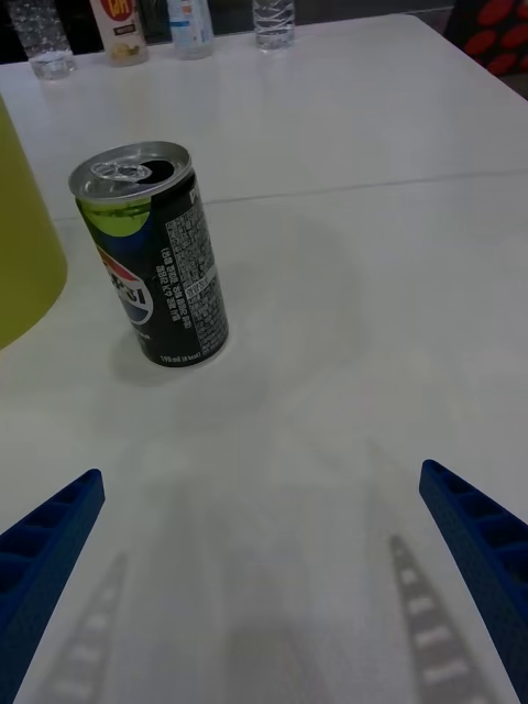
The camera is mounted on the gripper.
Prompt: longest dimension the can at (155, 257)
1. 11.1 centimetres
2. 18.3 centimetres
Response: 1

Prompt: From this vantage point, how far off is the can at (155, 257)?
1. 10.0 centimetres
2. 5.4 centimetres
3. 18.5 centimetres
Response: 3

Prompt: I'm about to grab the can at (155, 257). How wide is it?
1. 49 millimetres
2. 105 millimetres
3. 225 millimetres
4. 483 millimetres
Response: 1

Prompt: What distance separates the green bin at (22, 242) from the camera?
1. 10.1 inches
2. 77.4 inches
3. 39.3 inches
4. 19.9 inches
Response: 1

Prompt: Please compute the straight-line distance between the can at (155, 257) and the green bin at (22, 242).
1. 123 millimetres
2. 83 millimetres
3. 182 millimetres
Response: 1

